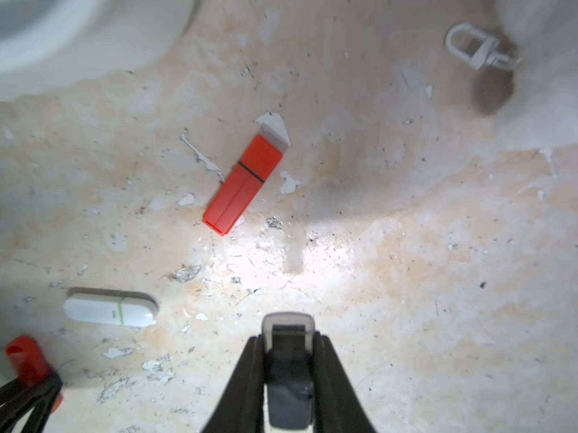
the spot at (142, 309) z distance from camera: 6.1 in
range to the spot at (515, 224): 5.7 in
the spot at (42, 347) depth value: 6.8 in
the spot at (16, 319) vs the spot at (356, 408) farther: the spot at (16, 319)
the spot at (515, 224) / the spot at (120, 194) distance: 9.1 in
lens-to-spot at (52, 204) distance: 5.5 in
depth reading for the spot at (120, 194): 5.5 in
